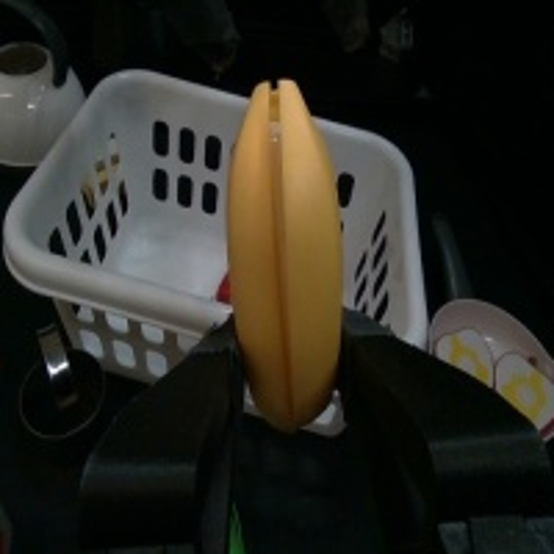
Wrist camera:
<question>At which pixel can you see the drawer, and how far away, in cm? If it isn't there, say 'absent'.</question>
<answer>absent</answer>
<question>depth of the kettle located at 9,95
If it isn't there, say 'absent'.</question>
<answer>47.0 cm</answer>
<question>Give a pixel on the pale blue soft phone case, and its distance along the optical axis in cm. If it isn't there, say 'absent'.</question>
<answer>absent</answer>
